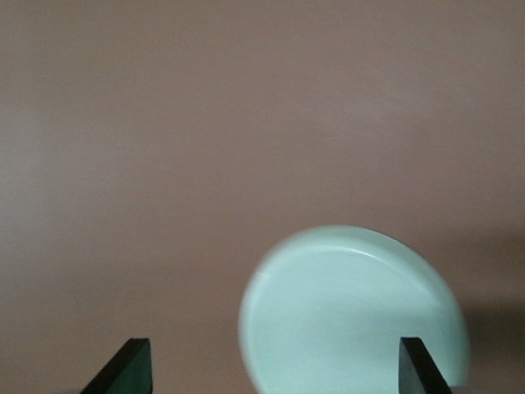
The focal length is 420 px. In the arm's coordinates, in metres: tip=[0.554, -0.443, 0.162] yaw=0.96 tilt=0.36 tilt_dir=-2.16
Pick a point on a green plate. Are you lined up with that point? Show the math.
Green plate: at (353, 330)
Where the gripper would land: (362, 252)
Gap right in the picture ≈ -0.006 m
Gap up in the picture ≈ -0.061 m
Picture right, in the arm's axes = (cos(yaw), sin(yaw)) = (cos(0.96), sin(0.96)) = (0.574, 0.819)
Picture up, in the arm's axes = (-sin(yaw), cos(yaw)) = (-0.819, 0.574)
Move = gap right × picture right + gap up × picture up = -0.006 × (0.574, 0.819) + (-0.061) × (-0.819, 0.574) = (0.047, -0.040) m
Target = tip + move = (0.554, -0.443) + (0.047, -0.040) = (0.601, -0.483) m
Distance to move = √(0.047² + (-0.040)²) = 0.062 m
Lined up (within 0.02 m)? 0.062 ≥ 0.02, so no
